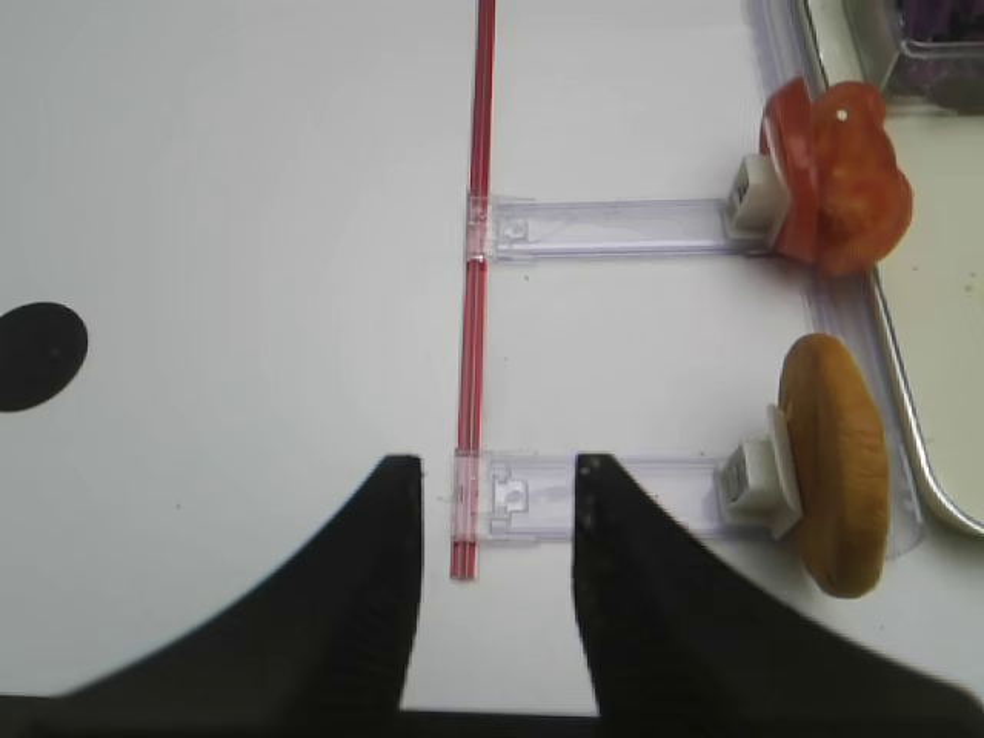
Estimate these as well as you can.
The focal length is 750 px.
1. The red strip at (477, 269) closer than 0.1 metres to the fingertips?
no
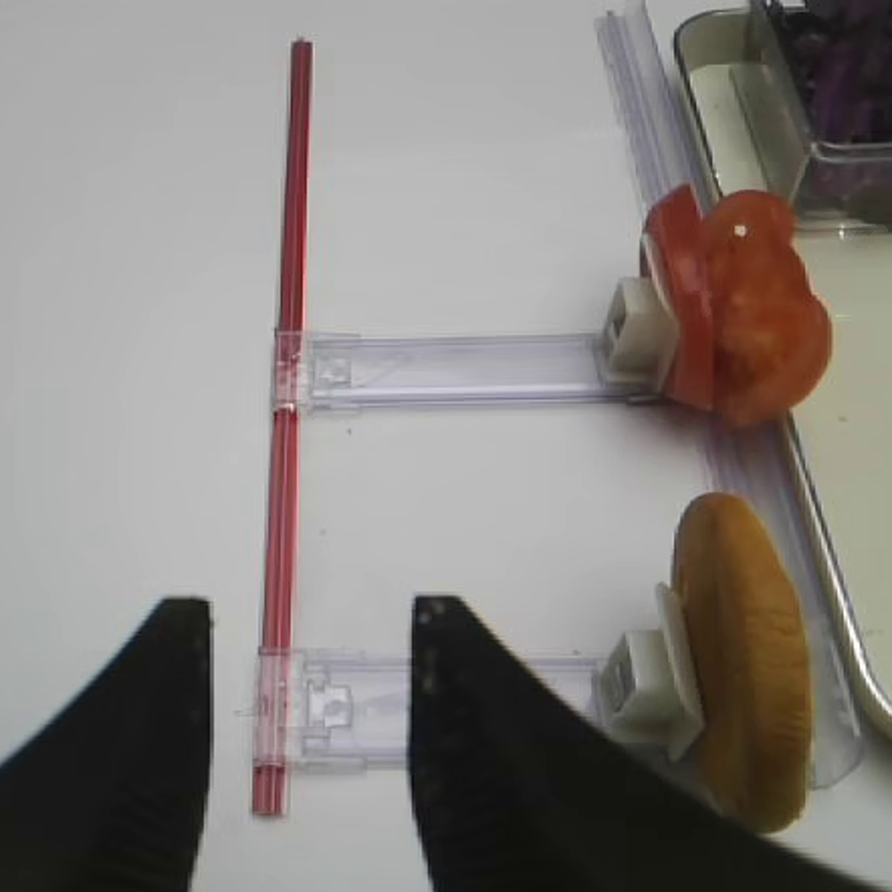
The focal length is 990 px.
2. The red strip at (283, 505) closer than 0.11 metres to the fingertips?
no
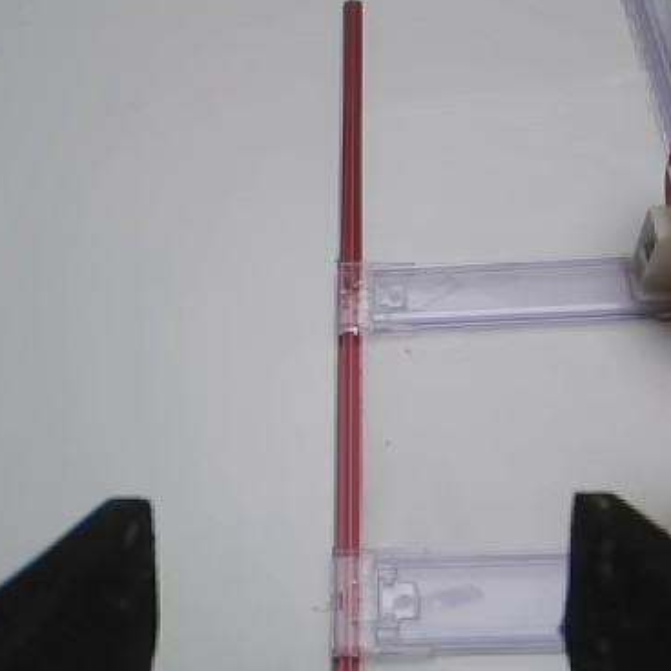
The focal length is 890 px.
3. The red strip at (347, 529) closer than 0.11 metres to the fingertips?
no
